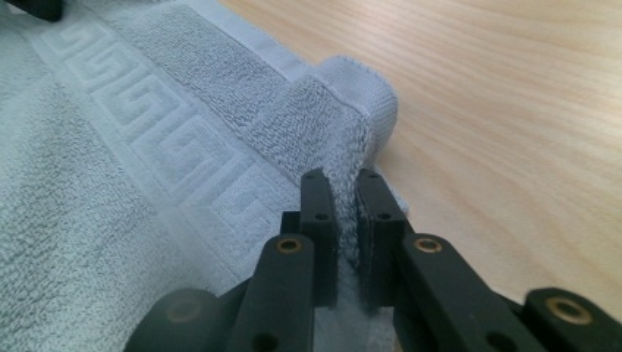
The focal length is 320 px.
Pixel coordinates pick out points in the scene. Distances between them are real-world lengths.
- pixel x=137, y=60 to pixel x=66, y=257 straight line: 11.8 centimetres
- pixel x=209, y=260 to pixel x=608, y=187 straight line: 13.9 centimetres
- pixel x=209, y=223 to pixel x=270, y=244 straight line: 4.9 centimetres
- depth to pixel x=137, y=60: 18.1 centimetres
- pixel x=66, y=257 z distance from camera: 11.3 centimetres
